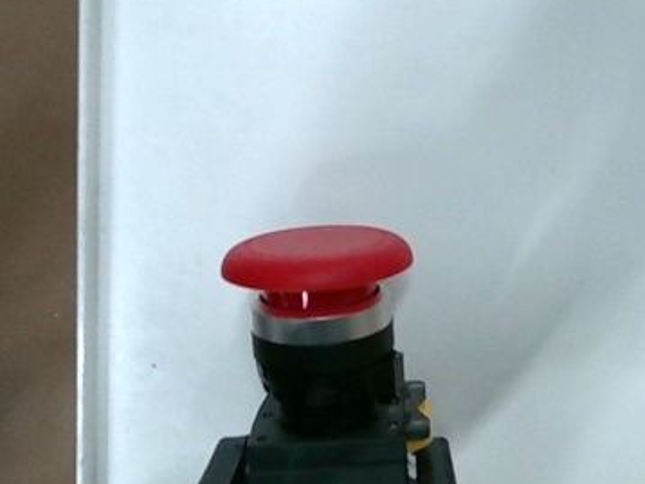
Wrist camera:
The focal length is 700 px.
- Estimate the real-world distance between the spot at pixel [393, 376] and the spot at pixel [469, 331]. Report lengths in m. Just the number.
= 0.105
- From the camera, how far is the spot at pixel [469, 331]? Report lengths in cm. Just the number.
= 24.9
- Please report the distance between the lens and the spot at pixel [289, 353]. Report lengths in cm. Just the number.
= 14.0
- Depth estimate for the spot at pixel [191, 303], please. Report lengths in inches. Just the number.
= 10.2
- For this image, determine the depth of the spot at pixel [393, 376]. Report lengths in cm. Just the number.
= 15.1
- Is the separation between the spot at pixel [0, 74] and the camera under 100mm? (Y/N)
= N
